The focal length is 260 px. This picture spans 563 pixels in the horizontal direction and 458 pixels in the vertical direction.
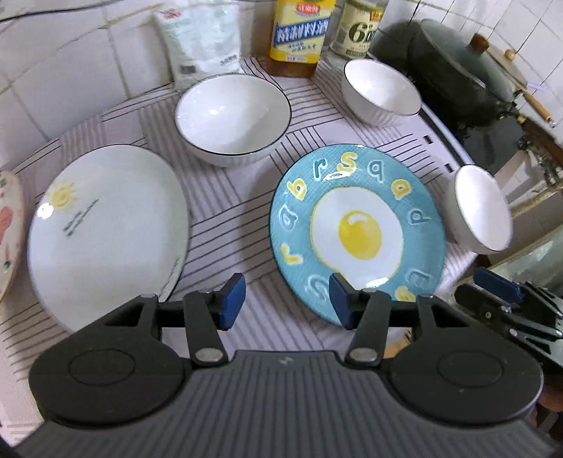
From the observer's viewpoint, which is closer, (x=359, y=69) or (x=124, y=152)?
(x=124, y=152)

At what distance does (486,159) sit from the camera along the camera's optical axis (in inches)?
18.10

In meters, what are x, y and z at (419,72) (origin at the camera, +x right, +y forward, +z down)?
(0.256, 0.392, -0.276)

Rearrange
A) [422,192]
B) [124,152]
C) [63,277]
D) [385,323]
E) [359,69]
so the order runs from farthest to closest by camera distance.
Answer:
1. [359,69]
2. [422,192]
3. [124,152]
4. [63,277]
5. [385,323]

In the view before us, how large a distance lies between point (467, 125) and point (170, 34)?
0.479 metres

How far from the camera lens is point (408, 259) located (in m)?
0.263

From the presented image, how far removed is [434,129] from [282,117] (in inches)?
10.34

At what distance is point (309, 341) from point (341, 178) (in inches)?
6.79

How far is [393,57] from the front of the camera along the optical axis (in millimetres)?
473

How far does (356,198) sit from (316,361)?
24.1 centimetres

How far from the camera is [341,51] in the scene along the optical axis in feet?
1.078

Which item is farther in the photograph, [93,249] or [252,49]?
[252,49]

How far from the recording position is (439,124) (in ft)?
1.200

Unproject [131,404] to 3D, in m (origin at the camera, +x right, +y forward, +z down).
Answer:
(-0.033, 0.039, 0.041)

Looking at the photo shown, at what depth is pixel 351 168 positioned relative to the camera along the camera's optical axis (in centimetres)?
28.3

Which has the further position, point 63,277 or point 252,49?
point 252,49

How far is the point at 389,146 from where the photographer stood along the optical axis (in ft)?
1.052

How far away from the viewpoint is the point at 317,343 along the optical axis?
0.222 m

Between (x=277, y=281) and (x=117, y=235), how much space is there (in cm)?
15.8

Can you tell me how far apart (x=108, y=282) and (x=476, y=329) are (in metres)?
0.256

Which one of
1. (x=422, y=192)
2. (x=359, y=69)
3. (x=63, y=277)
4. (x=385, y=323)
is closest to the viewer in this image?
(x=385, y=323)

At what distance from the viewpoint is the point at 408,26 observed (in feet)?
1.298

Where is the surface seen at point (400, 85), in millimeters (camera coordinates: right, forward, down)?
(164, 308, -187)
